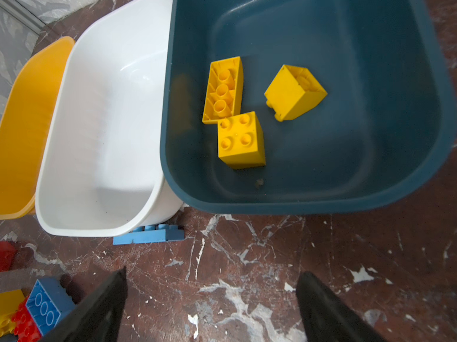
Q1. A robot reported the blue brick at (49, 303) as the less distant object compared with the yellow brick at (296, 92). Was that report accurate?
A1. no

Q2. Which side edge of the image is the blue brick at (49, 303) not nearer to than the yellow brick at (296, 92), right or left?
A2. right

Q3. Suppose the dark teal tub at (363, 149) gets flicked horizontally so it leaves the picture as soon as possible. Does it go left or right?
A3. right

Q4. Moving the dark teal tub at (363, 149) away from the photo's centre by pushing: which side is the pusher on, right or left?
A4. left

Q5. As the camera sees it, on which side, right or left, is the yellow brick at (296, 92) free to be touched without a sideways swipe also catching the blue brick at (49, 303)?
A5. right

